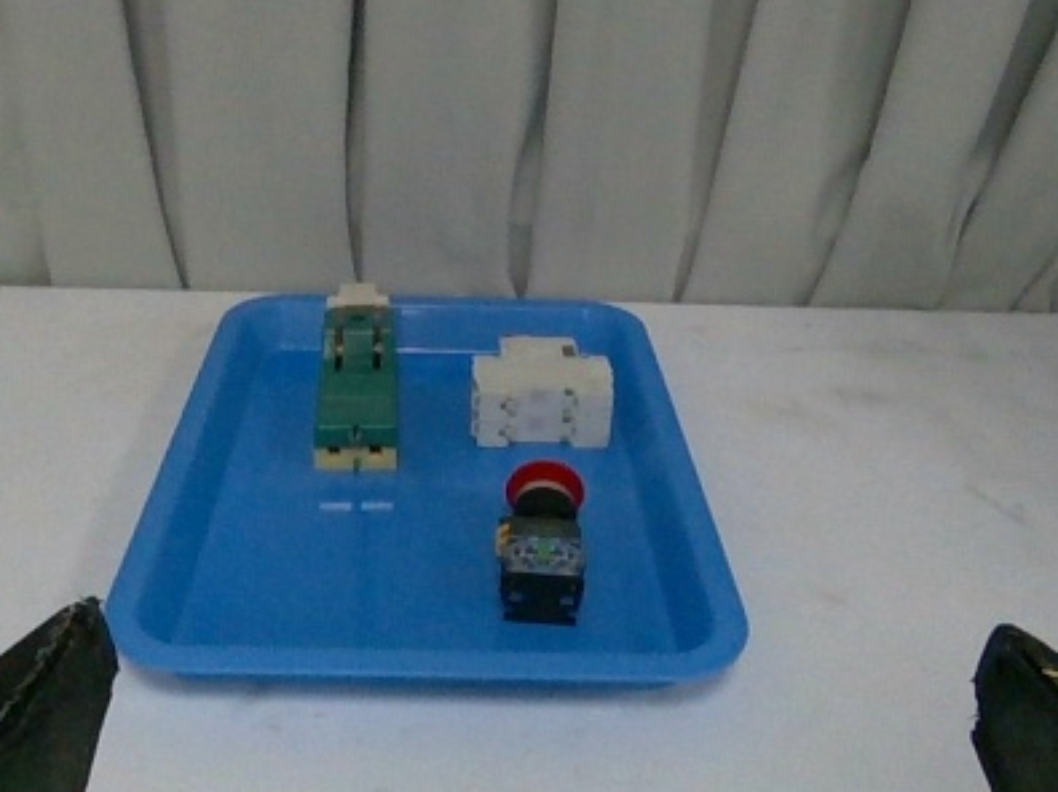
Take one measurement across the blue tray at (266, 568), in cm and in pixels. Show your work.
Physical size: about 26.0 cm
Edge pixels: (152, 487), (699, 494)
Size in the image = sqrt((699 - 152)^2 + (494 - 487)^2) = 547 px
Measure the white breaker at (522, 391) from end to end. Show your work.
Physical size: about 7.6 cm
Edge pixels: (472, 391), (612, 391)
Size in the image = 612 - 472 = 140 px
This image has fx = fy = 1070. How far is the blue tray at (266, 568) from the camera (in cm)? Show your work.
Distance from the camera = focal length * physical size / size in the image = 1070 * 26.0 / 547 = 50.9 cm
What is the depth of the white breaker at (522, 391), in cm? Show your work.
Distance from the camera = focal length * physical size / size in the image = 1070 * 7.6 / 140 = 58.1 cm
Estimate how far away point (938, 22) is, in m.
0.628
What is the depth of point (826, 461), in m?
0.593
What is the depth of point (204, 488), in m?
0.537
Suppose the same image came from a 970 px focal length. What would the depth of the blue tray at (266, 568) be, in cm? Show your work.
Distance from the camera = focal length * physical size / size in the image = 970 * 26.0 / 547 = 46.1 cm
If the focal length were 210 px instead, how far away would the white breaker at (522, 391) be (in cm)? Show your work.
Distance from the camera = focal length * physical size / size in the image = 210 * 7.6 / 140 = 11.4 cm
